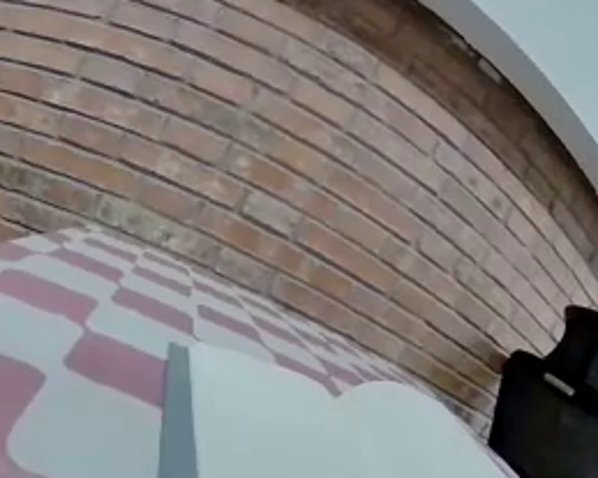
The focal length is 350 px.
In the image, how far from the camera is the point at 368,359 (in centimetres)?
67.3

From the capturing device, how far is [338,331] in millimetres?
755

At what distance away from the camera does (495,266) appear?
855mm

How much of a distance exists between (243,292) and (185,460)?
544mm

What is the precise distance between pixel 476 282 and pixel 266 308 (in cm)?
53.3

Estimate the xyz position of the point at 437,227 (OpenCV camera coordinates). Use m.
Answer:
(0.299, -0.035, 0.798)

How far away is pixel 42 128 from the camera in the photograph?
569 millimetres

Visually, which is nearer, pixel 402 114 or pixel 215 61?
pixel 215 61

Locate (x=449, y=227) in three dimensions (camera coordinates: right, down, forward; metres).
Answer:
(0.329, -0.038, 0.807)

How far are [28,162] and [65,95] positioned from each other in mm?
140

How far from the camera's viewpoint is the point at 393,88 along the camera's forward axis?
0.746 meters

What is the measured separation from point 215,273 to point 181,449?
56.0 cm

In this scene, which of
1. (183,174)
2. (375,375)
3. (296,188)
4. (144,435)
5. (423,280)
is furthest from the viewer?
(423,280)

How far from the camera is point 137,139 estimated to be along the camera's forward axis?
62.0 cm

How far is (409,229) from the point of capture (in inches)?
30.73

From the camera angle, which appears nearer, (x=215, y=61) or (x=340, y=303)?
(x=215, y=61)

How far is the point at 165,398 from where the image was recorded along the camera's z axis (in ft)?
0.542

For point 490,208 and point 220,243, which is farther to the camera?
point 490,208

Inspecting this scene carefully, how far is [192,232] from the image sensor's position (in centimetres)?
65.7

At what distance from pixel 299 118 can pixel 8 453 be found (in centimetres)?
69.5

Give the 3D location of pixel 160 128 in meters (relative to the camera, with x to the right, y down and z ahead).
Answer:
(-0.236, -0.212, 0.631)

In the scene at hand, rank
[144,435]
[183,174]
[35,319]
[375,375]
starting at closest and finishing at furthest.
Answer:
[144,435] → [35,319] → [375,375] → [183,174]

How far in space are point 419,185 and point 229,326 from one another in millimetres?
553
